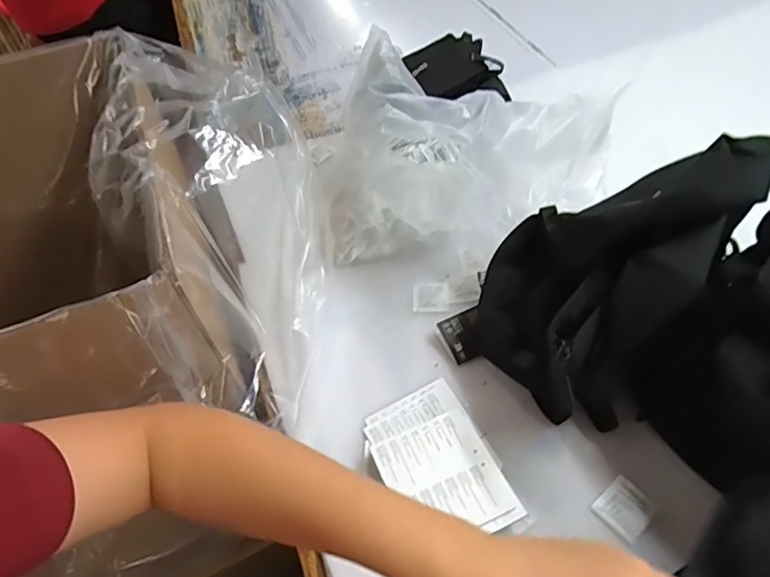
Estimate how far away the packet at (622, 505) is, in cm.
44.8
